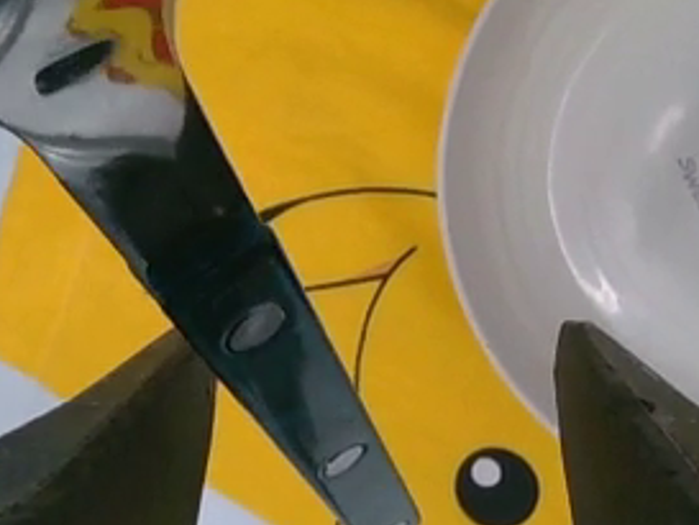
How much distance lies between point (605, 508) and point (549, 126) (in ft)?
0.692

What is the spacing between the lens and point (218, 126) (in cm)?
36.7

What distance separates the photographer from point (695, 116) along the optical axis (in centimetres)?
29.9

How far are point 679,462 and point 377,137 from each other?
0.845 feet

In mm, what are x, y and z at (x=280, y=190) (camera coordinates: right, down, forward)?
(-24, -26, 361)

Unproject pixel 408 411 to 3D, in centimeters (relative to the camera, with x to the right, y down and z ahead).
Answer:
(2.1, 5.2, 35.6)

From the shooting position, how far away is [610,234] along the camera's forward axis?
315mm

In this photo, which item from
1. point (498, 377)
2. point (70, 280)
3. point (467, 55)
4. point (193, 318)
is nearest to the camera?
point (193, 318)

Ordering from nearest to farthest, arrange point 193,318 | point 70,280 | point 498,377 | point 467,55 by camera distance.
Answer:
1. point 193,318
2. point 467,55
3. point 498,377
4. point 70,280

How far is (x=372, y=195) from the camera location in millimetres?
348

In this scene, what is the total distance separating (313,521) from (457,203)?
139 millimetres

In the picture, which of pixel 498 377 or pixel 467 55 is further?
pixel 498 377

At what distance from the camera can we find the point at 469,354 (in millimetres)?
343

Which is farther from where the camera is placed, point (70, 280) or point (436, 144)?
point (70, 280)

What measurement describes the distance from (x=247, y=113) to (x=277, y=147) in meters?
0.017

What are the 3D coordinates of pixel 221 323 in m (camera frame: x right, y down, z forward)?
(-0.013, 0.006, 0.106)

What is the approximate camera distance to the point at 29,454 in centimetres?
9.7

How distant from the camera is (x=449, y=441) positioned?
1.154 ft

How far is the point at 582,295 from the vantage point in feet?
1.048

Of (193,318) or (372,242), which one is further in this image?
(372,242)

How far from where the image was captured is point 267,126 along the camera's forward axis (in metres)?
0.359

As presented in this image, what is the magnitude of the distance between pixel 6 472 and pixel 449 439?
0.886 ft

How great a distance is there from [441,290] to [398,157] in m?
0.048
